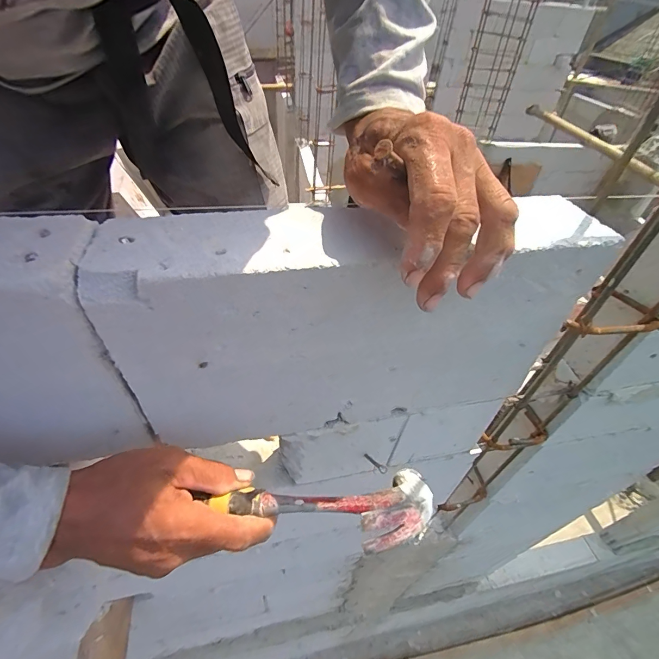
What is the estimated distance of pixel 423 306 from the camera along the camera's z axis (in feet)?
0.685

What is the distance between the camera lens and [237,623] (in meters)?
1.005

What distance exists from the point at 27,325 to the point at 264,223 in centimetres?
15.3

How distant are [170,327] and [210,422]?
0.114 metres

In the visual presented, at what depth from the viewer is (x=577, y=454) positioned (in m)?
0.568

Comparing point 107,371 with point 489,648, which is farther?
point 489,648

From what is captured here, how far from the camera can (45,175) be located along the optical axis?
1.312 ft

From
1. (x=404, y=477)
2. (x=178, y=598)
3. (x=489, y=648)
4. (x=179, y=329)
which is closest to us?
(x=179, y=329)

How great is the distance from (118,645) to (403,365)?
691 mm

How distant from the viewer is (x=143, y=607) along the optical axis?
0.690 metres

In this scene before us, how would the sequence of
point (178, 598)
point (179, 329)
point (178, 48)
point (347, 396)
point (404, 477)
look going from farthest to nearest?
point (178, 598) > point (178, 48) > point (347, 396) > point (404, 477) > point (179, 329)

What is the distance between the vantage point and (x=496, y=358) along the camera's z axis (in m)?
0.339

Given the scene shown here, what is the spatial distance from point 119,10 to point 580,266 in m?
0.467

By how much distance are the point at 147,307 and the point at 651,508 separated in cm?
191.4

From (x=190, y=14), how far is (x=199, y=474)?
16.93 inches

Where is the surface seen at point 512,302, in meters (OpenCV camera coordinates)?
(0.146, -0.021, 0.290)

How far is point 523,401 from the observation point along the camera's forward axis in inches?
16.01

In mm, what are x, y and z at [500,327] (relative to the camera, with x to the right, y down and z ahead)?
(145, -2, 308)

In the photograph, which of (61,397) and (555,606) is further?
(555,606)

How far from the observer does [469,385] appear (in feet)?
1.204

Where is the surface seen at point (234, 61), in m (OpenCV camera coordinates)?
(-0.112, -0.316, 0.429)

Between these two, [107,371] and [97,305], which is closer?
[97,305]

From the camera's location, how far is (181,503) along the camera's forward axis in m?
0.237
